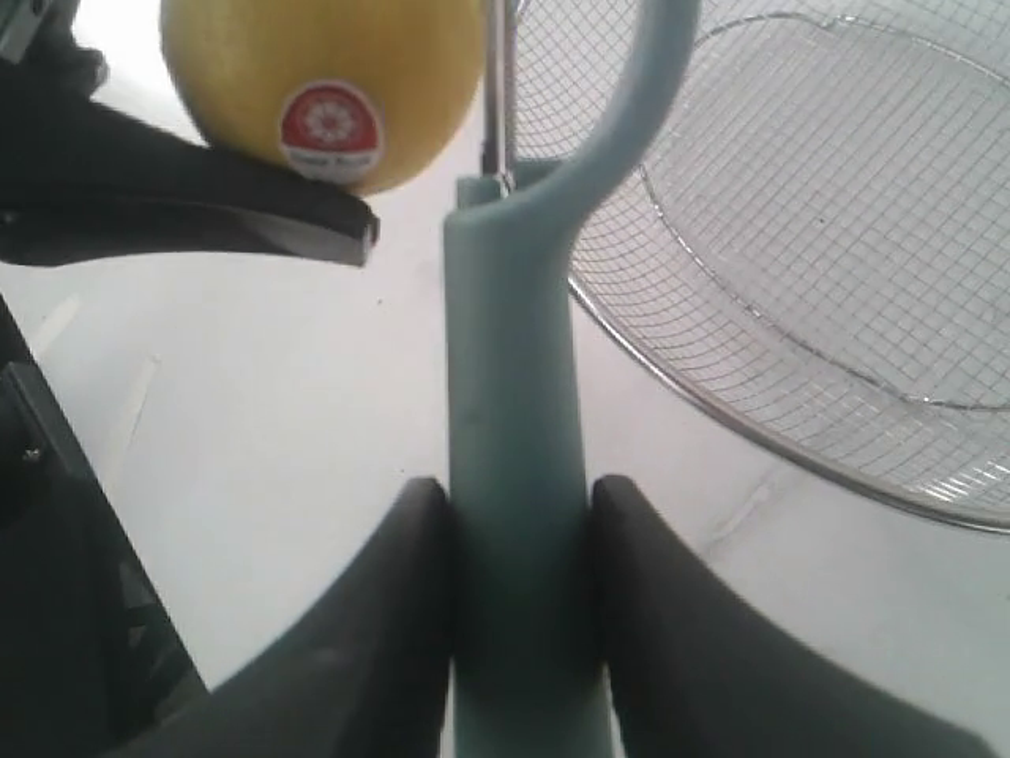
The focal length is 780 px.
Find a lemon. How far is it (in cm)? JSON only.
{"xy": [322, 87], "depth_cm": 11.2}
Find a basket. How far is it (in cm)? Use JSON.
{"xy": [821, 365], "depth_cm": 28.9}
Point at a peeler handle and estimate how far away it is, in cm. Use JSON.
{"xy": [512, 458], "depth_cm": 10.4}
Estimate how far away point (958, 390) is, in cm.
26.8
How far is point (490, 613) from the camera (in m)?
0.102
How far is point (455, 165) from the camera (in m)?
0.392
